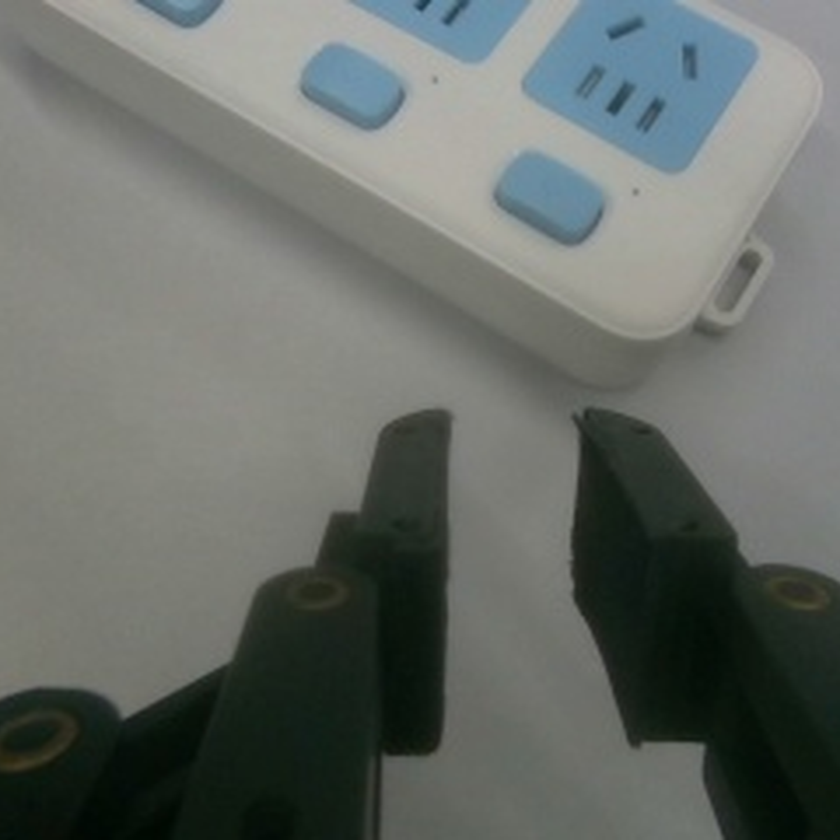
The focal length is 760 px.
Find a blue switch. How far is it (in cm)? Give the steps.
Location: (547, 194)
Endpoints: (509, 171), (596, 224)
Apparent size = √((596 - 509)² + (224 - 171)²) = 102 px
Physical size ≈ 1.8 cm
Depth = focal length · physical size / apparent size = 760 · 1.8 / 102 = 13.4 cm
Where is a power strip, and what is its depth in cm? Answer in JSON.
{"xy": [537, 145], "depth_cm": 13.6}
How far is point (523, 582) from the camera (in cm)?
14.5
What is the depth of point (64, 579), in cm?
14.4
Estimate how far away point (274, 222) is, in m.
0.164
